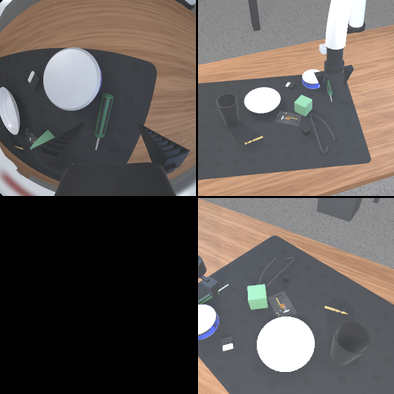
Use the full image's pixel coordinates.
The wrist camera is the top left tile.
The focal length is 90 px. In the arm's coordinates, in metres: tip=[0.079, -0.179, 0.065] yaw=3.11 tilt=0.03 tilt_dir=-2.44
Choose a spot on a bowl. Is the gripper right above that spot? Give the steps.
Bowl: at (8, 110)
Where the gripper would land: (111, 120)
Gap right in the image ≈ -0.298 m
Gap up in the image ≈ -0.007 m (as if seen from straight overhead; perspective puts the point's pixel above the landing spot)
Image right, in the arm's axes = (cos(yaw), sin(yaw)) = (cos(3.11), sin(3.11)) = (-1.000, 0.032)
Image up, in the arm's axes = (-sin(yaw), cos(yaw)) = (-0.032, -1.000)
Move = gap right × image right + gap up × image up = -0.298 × (-1.000, 0.032) + (-0.007) × (-0.032, -1.000) = (0.298, -0.003) m
Goal = tip + move = (0.079, -0.179) + (0.298, -0.003) = (0.377, -0.182) m
Length of the move = √(0.298² + (-0.003)²) = 0.298 m
Lined up (within 0.02 m)? 0.298 ≥ 0.02, so no
